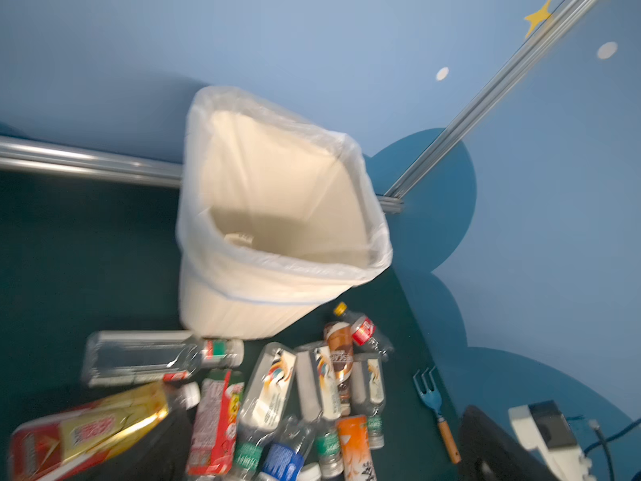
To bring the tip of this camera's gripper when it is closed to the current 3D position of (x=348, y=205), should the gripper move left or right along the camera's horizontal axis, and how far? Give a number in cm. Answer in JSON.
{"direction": "right", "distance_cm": 4.2}

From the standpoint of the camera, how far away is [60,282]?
0.402 metres

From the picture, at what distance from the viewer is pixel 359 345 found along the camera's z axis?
57.5 centimetres

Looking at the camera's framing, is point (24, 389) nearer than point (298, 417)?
Yes

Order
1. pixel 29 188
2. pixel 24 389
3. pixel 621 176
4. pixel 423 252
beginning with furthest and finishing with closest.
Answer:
pixel 423 252 > pixel 621 176 > pixel 29 188 > pixel 24 389

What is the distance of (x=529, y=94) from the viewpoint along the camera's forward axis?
597mm

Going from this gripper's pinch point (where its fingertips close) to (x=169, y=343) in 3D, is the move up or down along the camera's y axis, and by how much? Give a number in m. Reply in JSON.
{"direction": "down", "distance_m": 0.085}

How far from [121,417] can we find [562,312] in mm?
772

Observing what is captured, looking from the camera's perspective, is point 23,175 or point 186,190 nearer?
point 186,190

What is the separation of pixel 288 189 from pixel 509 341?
595 mm

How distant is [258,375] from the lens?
1.396 ft

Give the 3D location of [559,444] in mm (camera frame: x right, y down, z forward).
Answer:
(225, 180, 239)

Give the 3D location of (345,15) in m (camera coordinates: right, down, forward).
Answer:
(0.038, -0.313, 0.424)

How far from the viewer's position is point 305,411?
0.439 meters

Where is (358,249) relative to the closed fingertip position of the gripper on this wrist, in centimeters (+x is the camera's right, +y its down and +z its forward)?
(5.2, -4.3, 27.9)

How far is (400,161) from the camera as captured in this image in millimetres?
783

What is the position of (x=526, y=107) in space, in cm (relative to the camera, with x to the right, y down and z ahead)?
(45.1, -26.9, 59.9)

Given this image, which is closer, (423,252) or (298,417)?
(298,417)

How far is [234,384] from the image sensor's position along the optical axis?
1.295 feet

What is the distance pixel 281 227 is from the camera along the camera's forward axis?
1.741 feet

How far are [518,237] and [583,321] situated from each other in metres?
0.192

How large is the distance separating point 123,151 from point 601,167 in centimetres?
86.0

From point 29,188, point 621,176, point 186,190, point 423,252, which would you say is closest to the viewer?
point 186,190

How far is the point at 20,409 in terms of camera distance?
32.1 centimetres

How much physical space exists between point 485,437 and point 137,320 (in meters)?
0.492

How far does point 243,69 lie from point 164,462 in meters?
0.480

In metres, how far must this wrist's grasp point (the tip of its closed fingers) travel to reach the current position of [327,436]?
0.432
